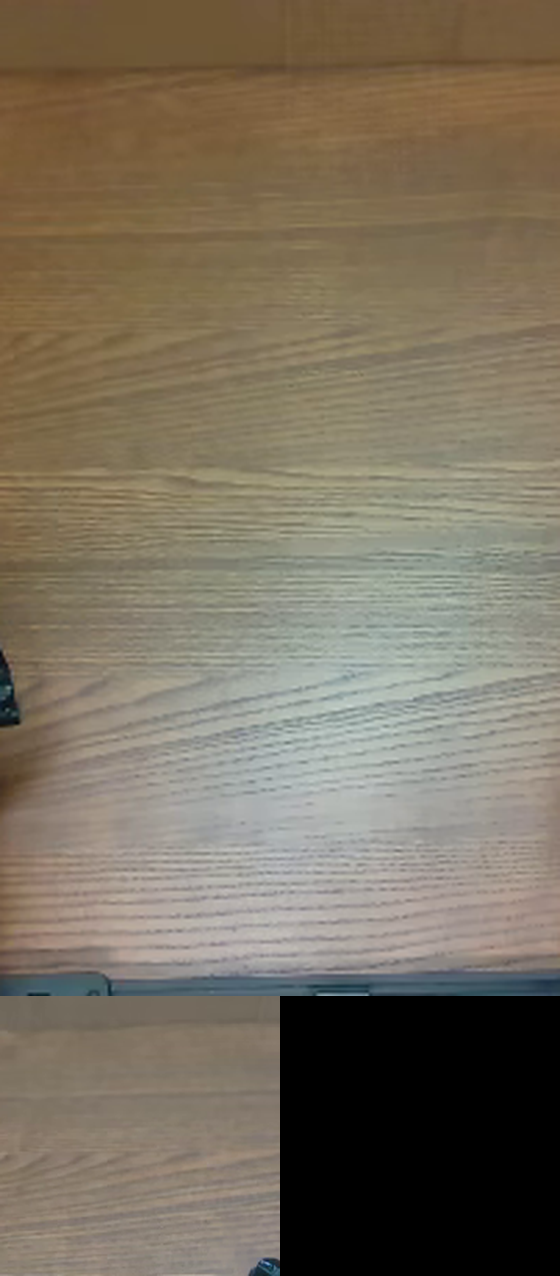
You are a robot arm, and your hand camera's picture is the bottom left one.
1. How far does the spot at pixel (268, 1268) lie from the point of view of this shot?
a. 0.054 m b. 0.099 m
b.
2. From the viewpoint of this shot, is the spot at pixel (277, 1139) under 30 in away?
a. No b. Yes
b.
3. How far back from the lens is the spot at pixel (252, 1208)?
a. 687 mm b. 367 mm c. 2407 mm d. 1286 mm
b.
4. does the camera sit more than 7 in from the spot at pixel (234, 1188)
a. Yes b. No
a.
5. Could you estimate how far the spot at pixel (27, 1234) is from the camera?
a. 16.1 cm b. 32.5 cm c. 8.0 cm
b.
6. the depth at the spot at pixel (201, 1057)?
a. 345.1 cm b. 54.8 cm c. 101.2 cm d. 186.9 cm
b.
